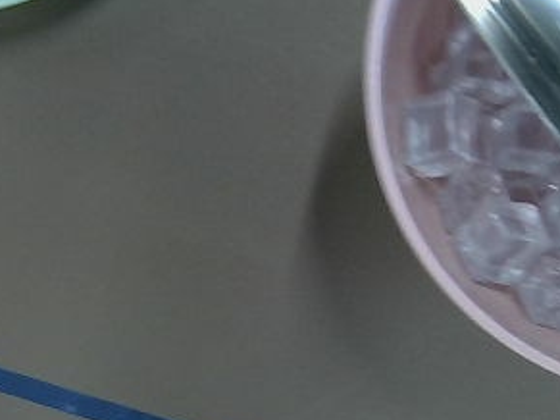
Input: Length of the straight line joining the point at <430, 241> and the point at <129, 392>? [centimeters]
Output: 14.7
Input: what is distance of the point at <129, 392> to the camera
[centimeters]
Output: 36.9
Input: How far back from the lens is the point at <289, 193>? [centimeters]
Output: 36.8
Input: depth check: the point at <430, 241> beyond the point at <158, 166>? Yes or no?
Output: no
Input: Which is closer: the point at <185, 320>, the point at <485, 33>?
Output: point at <485, 33>
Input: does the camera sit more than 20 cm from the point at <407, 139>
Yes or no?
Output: yes
